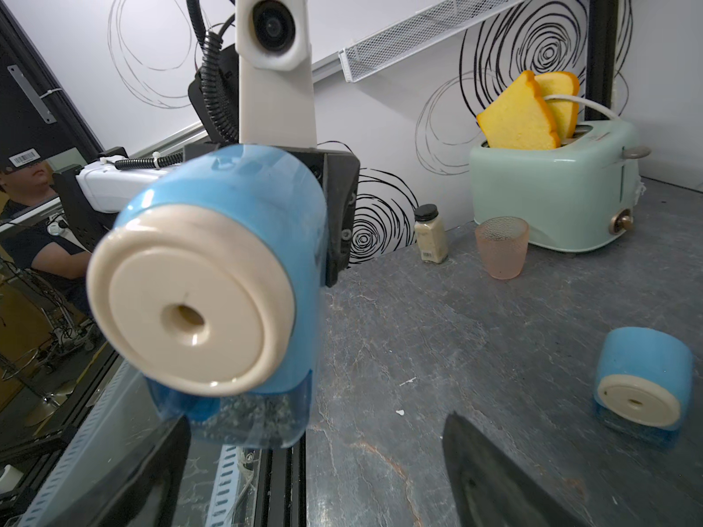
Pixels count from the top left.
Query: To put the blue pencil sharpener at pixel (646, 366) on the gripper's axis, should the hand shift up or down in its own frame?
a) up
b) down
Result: b)
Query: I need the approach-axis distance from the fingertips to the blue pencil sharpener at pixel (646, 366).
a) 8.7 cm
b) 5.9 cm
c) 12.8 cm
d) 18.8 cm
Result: c)
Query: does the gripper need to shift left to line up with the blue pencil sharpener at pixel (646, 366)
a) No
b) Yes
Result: a)
